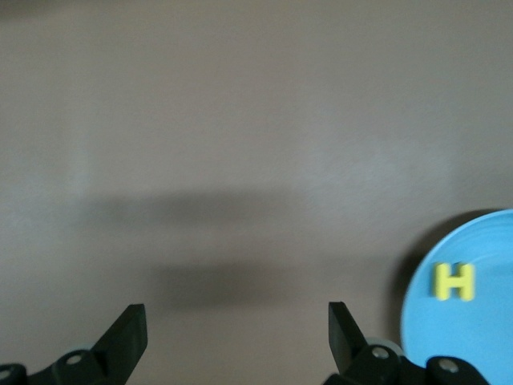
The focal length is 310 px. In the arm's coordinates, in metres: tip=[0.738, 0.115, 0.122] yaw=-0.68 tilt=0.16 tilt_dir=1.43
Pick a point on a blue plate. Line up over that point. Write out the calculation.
Blue plate: pixel (482, 320)
Spot straight below the gripper: (256, 261)
Offset right in the picture ≈ 0.195 m
Offset up in the picture ≈ -0.051 m
Picture right, in the arm's axes = (cos(yaw), sin(yaw)) = (cos(-0.68), sin(-0.68)) = (0.778, -0.629)
Picture up, in the arm's axes = (-sin(yaw), cos(yaw)) = (0.629, 0.778)
Move = offset right * picture right + offset up * picture up = 0.195 * (0.778, -0.629) + (-0.051) * (0.629, 0.778) = (0.120, -0.162) m
Goal = tip + move = (0.738, 0.115) + (0.120, -0.162) = (0.858, -0.047) m
Distance to move = sqrt(0.120^2 + (-0.162)^2) = 0.202 m
Lined up to begin with (within 0.02 m)? 0.202 >= 0.02, so no
